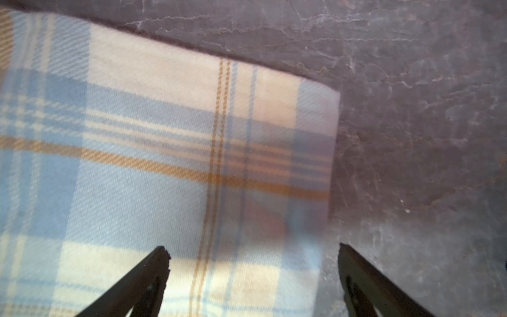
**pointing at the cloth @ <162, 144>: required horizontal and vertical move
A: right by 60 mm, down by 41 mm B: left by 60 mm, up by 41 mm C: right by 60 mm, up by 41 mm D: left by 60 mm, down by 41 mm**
B: left by 60 mm, up by 41 mm

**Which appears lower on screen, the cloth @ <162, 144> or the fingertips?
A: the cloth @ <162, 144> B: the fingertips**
B: the fingertips

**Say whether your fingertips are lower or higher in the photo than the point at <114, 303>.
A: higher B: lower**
A: higher

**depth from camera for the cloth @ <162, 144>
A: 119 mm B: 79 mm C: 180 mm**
A: 119 mm

